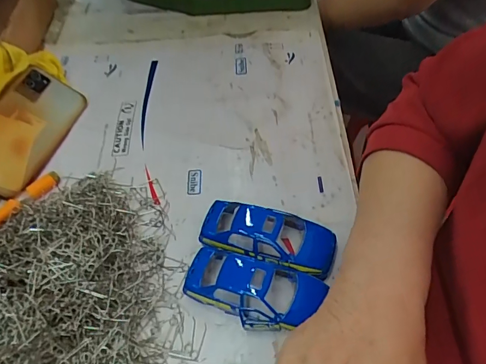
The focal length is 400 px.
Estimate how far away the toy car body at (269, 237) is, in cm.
38.5
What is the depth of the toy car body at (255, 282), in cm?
35.5
